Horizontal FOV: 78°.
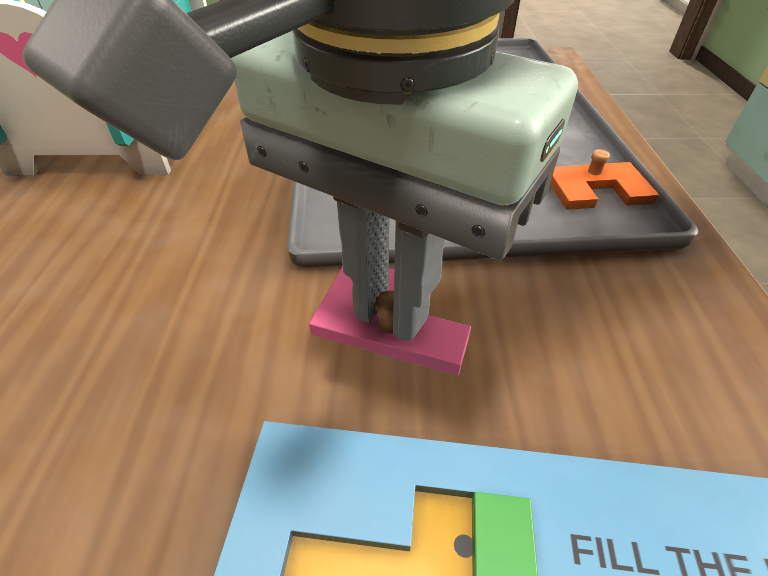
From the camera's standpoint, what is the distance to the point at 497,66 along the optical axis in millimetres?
146

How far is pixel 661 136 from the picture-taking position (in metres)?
2.105

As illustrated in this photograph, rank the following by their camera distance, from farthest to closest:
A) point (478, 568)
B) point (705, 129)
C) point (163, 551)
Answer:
1. point (705, 129)
2. point (163, 551)
3. point (478, 568)

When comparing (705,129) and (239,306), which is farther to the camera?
(705,129)

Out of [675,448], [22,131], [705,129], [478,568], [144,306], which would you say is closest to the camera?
[478,568]

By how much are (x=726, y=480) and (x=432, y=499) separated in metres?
0.147

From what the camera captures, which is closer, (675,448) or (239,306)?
(675,448)

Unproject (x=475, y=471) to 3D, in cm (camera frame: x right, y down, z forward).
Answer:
(4.6, 9.3, 24.0)

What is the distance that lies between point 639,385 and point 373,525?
0.190 metres

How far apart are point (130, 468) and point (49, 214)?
0.913 feet

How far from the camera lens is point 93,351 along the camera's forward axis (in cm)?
31.6

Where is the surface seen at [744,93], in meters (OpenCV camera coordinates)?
(1.807, -0.975, 2.369)

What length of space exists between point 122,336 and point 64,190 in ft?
0.698

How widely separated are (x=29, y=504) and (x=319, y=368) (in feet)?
0.548

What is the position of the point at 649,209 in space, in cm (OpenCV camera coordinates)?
(23.5, -7.0, 41.9)

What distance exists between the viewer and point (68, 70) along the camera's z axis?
78 millimetres

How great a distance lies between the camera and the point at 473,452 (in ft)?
0.809

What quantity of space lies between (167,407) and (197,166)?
27.7 centimetres

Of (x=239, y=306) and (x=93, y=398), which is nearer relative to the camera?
(x=93, y=398)

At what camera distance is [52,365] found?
308 mm

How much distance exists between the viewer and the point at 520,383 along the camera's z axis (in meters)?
0.299

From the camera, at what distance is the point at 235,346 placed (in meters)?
0.319

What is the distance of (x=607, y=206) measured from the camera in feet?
1.385
